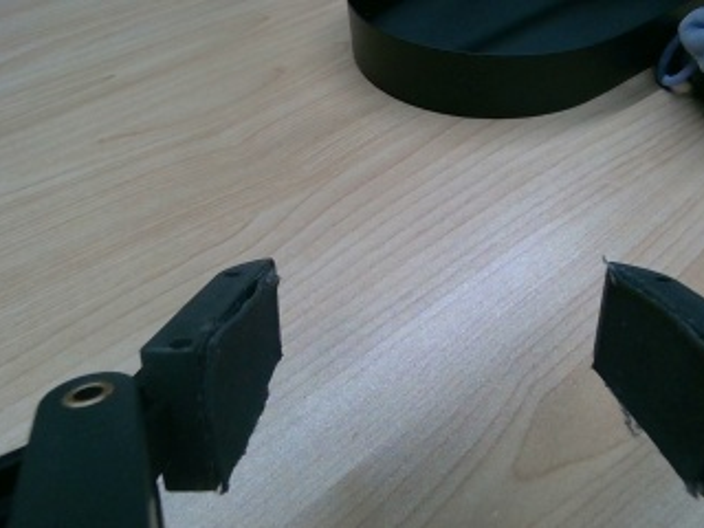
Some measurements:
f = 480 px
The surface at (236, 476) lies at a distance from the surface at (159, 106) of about 19.4 cm.
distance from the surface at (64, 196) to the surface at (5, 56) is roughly 15.7 cm
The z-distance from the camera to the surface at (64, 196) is 21.3 cm.
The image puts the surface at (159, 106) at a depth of 25.0 cm.
